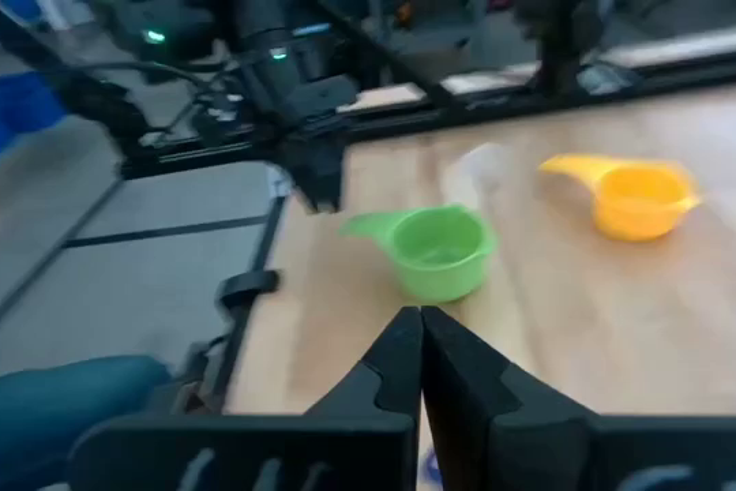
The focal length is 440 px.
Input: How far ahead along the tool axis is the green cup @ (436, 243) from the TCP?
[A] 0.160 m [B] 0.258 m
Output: B
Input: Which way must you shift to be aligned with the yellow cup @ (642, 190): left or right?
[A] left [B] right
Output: B
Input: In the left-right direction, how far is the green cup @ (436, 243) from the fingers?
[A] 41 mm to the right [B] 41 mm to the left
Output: A
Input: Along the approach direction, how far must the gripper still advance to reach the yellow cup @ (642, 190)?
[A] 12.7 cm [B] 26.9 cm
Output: B
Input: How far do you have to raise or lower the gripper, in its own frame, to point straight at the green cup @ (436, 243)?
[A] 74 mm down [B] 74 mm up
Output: A
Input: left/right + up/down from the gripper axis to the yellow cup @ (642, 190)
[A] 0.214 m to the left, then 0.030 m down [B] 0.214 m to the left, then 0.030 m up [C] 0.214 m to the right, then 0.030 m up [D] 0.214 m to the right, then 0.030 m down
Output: D
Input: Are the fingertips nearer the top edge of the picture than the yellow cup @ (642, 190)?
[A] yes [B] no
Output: B
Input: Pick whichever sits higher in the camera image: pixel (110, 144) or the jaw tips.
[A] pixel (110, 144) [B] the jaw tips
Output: A
